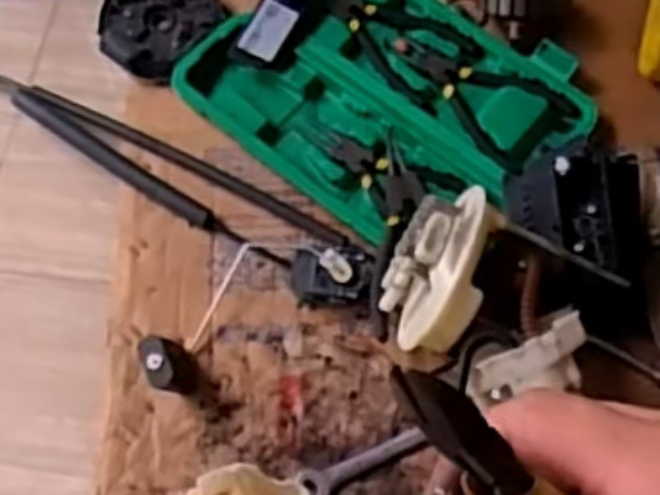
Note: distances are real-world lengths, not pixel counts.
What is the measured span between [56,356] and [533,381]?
1.202 feet

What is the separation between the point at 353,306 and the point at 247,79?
0.222 m

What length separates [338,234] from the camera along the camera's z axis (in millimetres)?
847

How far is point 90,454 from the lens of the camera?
795 mm

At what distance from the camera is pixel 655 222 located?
0.819 meters

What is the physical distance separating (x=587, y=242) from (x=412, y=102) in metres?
0.203

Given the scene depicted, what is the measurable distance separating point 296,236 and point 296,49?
169mm

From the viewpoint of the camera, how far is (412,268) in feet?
2.406

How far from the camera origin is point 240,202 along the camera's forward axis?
2.852 ft

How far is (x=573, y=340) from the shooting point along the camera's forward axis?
2.265 ft

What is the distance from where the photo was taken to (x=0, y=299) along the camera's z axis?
857 millimetres

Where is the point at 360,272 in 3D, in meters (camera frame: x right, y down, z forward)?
(0.023, 0.018, 0.808)

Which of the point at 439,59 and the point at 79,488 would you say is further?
the point at 439,59

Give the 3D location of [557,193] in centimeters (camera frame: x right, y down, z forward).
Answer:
(16.5, -3.9, 77.4)

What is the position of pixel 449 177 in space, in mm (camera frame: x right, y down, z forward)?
(96, -56, 858)

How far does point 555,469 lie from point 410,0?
731 millimetres

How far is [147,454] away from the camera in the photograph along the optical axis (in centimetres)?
78.3

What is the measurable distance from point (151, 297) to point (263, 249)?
0.301ft

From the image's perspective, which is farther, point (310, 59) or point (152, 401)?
point (310, 59)

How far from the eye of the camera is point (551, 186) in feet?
2.589
